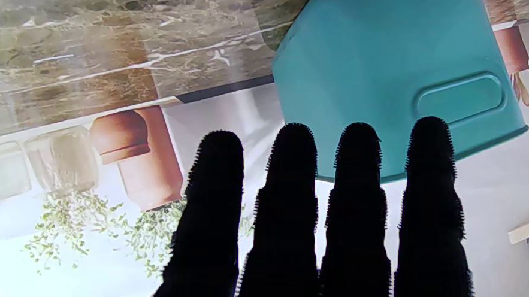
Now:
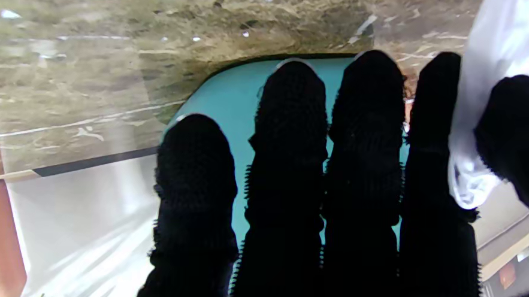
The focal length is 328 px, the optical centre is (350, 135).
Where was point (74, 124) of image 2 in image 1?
[213, 46]
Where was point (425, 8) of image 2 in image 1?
out of view
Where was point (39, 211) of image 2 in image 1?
[185, 129]
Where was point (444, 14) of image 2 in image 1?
out of view
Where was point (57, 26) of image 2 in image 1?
out of view
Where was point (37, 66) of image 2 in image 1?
out of view
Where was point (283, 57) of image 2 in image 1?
out of view
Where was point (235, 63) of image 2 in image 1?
out of view
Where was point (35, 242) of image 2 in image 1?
[185, 153]
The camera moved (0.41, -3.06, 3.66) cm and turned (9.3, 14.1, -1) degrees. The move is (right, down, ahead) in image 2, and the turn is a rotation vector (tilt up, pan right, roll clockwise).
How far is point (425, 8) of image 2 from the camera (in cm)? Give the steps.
Match in image 1: out of view, so can't triangulate
Estimated depth: about 19.5 cm
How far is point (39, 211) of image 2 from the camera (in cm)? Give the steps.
Match in image 1: (185, 129)
Lens distortion: too large to triangulate
Estimated depth: about 41.0 cm
